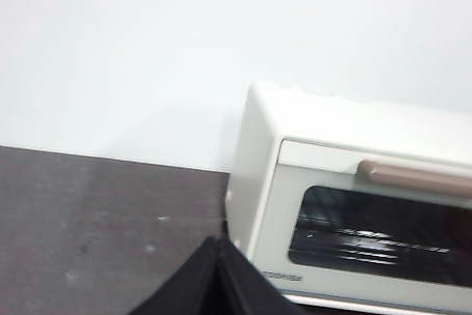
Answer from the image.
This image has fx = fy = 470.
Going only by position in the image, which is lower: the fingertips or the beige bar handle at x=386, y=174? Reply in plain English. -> The fingertips are lower in the image.
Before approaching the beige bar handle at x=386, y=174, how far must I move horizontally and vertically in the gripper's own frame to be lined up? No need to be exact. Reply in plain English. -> To line the gripper up with the beige bar handle at x=386, y=174 in its own frame, it should move 15 cm right and 8 cm down.
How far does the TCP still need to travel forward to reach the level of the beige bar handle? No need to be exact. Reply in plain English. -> Moving straight along its axis, the tool tip reaches the level of the beige bar handle after 27 cm.
